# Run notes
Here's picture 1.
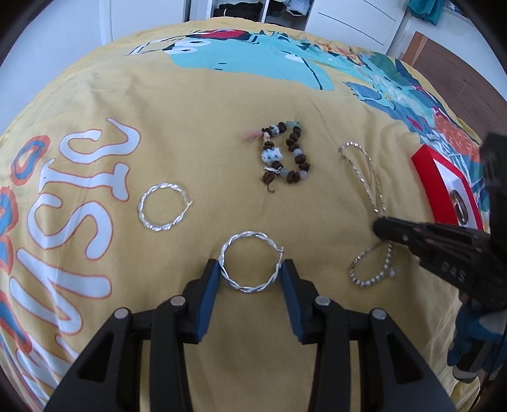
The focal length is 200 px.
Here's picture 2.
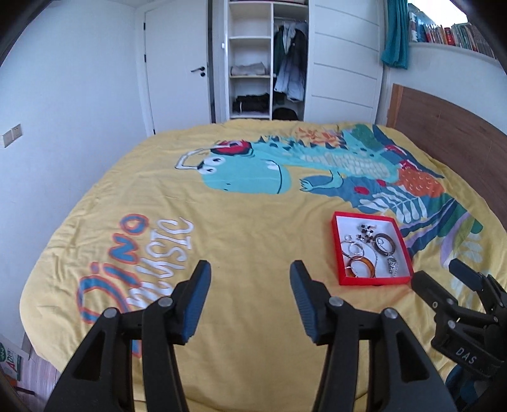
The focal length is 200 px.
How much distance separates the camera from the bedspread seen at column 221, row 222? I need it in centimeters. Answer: 52
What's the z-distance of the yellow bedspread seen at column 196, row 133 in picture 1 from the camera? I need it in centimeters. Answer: 16
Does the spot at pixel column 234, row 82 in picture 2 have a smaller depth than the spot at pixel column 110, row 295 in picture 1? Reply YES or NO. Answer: NO.
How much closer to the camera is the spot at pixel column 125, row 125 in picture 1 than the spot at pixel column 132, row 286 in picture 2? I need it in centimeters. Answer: 19
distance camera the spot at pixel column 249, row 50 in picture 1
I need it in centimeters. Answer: 32
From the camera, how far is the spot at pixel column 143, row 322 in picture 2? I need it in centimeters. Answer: 6
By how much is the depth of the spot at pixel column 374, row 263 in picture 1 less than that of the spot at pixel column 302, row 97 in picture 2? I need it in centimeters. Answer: 127
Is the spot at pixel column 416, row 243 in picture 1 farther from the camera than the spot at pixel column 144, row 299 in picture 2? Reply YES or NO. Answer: NO.
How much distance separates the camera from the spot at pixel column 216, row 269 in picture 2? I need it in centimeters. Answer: 41
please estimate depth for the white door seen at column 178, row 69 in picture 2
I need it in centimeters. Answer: 156
